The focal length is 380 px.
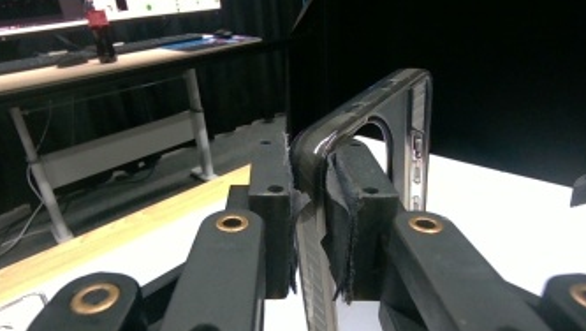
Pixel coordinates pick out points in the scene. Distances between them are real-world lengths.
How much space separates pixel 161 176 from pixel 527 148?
1751mm

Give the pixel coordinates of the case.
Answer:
(400, 120)

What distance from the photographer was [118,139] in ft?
5.59

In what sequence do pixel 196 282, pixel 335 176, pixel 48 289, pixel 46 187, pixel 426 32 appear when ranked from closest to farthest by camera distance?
pixel 196 282 < pixel 335 176 < pixel 48 289 < pixel 426 32 < pixel 46 187

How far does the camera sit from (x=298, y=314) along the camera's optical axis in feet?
1.10

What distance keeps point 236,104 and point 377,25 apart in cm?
132.0

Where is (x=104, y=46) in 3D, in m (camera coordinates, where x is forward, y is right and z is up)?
(1.238, -0.615, 0.387)

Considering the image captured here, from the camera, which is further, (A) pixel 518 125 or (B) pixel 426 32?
(B) pixel 426 32

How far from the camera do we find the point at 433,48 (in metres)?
1.25

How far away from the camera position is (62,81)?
1.00 meters

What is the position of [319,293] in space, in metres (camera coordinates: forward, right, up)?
(0.107, 0.007, -0.036)

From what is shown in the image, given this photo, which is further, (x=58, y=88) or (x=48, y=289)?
(x=58, y=88)

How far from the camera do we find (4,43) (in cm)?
141.2

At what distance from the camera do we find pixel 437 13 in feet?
3.96

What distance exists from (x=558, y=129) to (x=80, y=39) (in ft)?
5.60

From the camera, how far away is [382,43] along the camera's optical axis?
4.597ft

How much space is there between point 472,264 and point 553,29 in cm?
116.0

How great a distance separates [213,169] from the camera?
211.4 cm
